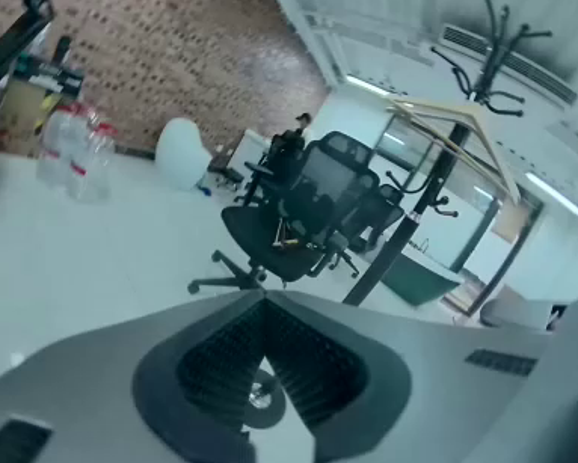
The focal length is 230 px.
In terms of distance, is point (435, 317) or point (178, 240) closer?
point (178, 240)

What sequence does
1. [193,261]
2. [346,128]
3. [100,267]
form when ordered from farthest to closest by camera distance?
[346,128]
[193,261]
[100,267]

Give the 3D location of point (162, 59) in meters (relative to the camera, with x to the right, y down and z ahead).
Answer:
(-1.667, -2.226, 2.183)

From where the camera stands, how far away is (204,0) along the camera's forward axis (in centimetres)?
192.8

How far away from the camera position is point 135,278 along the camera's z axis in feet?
5.12

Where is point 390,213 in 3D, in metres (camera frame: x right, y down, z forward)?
(1.482, -0.225, 3.287)

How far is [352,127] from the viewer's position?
6.01m

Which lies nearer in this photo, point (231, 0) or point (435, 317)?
point (231, 0)

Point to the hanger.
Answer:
(447, 116)

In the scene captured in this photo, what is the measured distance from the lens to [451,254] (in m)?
5.67

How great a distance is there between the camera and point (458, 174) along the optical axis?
5.36 metres

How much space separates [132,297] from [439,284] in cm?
486.9

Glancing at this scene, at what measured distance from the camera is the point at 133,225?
1947 millimetres

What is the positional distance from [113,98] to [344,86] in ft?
19.88

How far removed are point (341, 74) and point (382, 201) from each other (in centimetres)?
460.2

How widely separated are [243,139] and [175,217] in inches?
109.51

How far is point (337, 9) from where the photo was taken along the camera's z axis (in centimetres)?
289.6

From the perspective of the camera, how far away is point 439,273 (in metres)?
4.18
